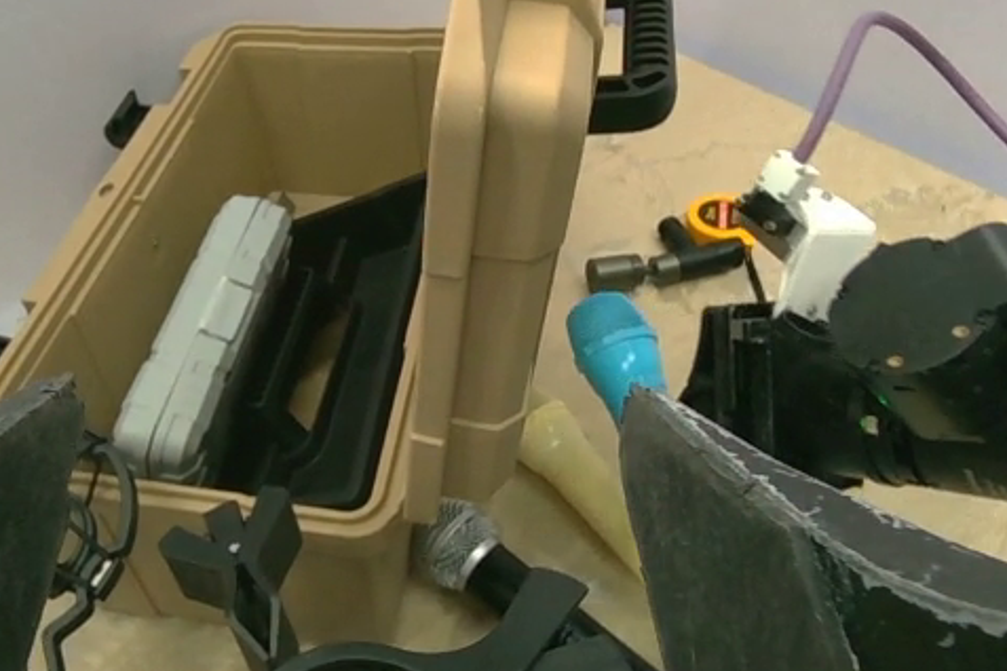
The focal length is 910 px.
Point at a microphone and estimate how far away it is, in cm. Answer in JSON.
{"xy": [613, 336], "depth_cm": 50.7}
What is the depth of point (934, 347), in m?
0.300
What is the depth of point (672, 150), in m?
0.863
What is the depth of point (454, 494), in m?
0.373
